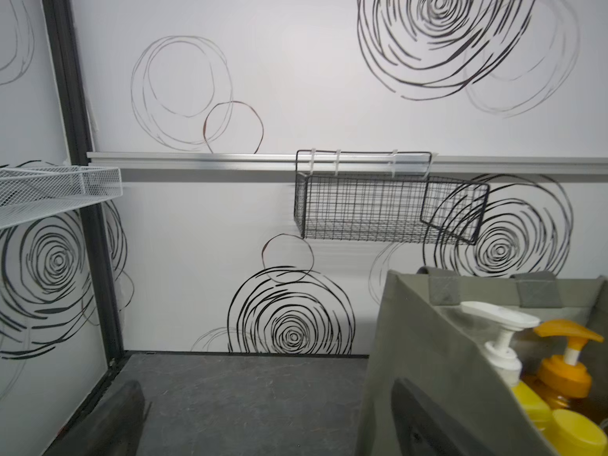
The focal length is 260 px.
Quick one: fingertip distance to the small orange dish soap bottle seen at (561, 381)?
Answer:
356 mm
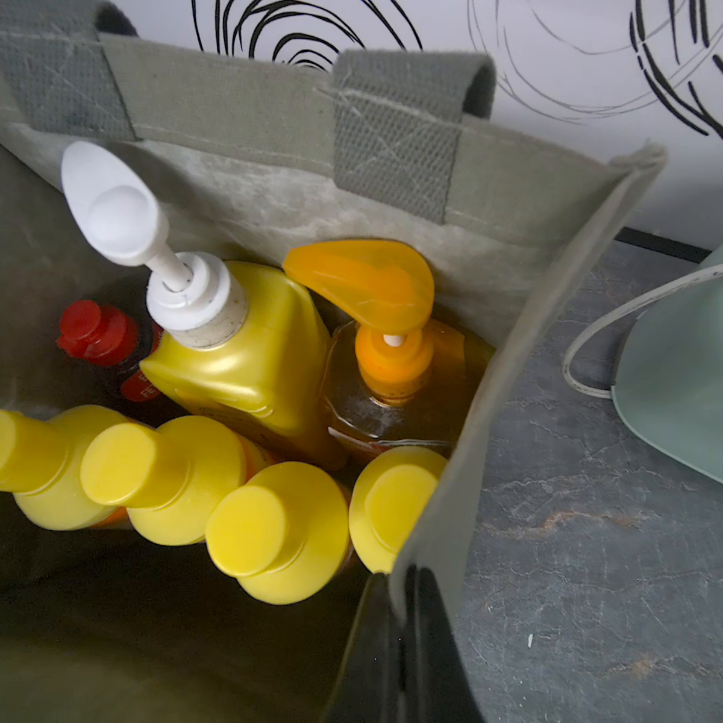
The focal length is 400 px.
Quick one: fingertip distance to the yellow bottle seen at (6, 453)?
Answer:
156 mm
